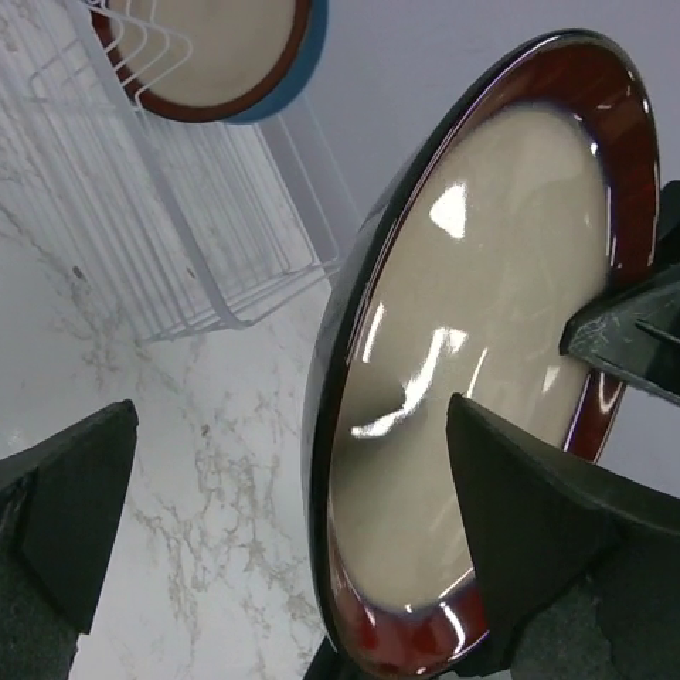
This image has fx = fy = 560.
Question: To look directly at the top plate at (520,211), should a person facing the camera head-on turn right or left?
Answer: Left.

Question: Left or right: which direction should I push the top plate at (520,211) to widen its gap from the photo's centre line?
Answer: Right.

